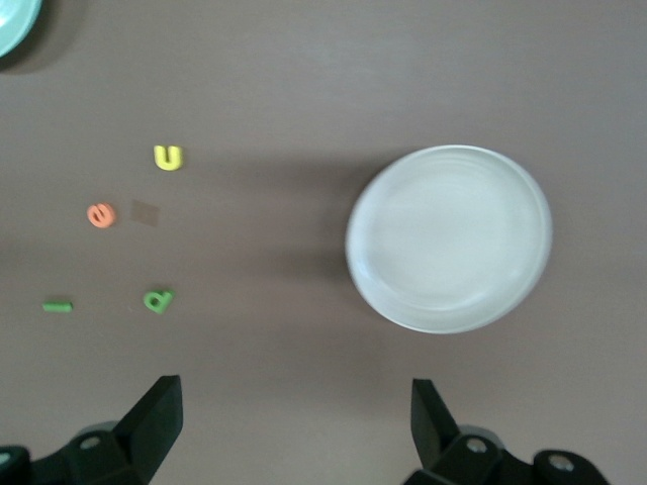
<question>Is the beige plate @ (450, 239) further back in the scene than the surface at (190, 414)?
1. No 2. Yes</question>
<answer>1</answer>
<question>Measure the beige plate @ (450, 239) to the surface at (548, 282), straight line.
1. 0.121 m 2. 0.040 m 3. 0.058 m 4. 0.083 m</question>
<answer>1</answer>
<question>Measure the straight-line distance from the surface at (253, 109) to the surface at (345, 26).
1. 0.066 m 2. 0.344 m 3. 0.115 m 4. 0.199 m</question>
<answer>3</answer>
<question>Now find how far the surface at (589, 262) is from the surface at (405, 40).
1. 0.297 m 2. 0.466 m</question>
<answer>1</answer>
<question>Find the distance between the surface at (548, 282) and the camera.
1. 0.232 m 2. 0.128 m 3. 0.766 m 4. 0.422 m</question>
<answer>4</answer>
